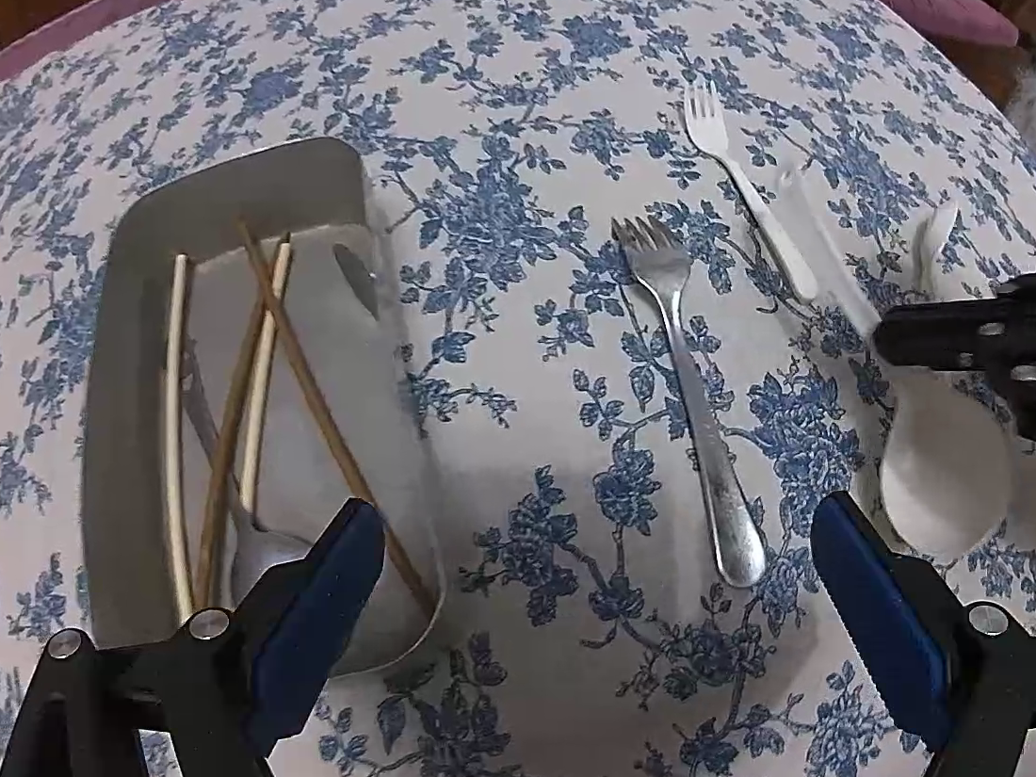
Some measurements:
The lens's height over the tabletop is 8.1 inches.
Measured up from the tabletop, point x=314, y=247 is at 0.0 inches.
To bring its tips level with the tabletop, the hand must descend 3.0 inches.
